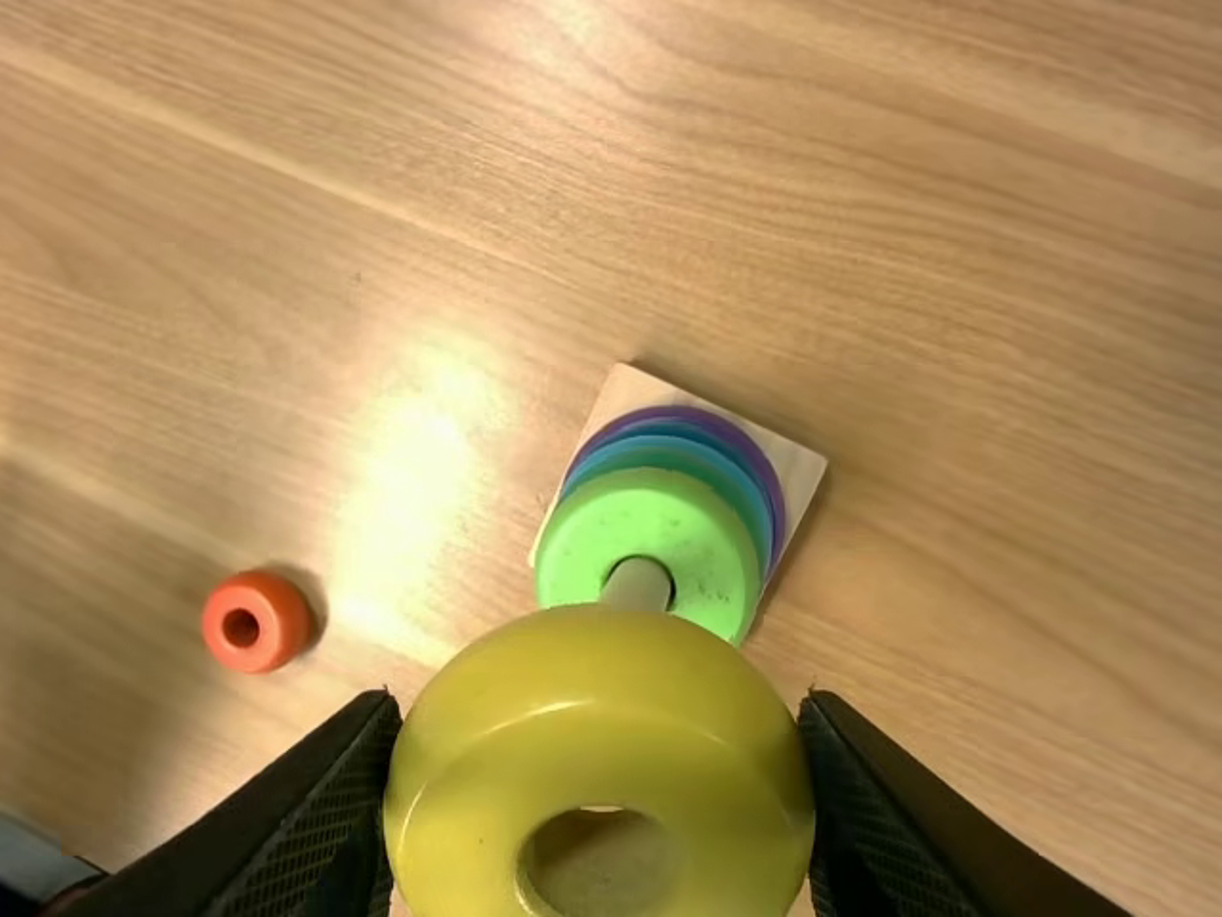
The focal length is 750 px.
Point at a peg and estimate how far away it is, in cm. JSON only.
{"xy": [634, 587], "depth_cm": 15.9}
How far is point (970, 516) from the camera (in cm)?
26.9
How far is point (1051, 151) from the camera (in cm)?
24.9
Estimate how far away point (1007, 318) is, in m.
0.258
